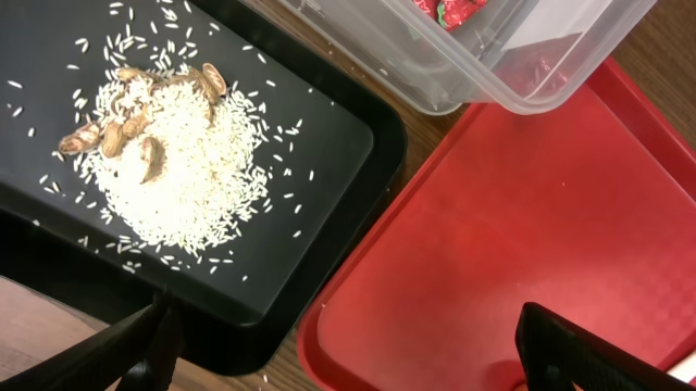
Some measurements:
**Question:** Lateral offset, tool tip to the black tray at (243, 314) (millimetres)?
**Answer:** 73 millimetres to the left

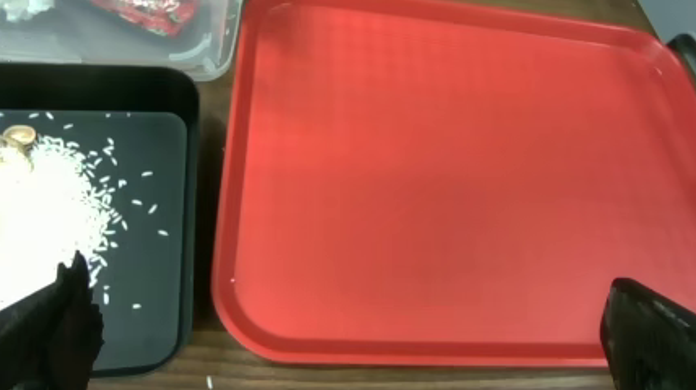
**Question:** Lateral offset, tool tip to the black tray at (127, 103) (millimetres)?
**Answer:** 153 millimetres to the left

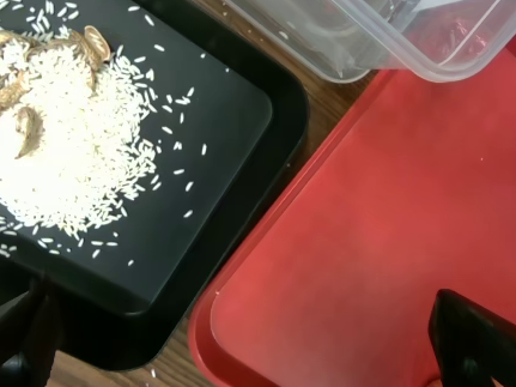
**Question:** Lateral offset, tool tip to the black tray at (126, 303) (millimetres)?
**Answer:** 74 millimetres to the left

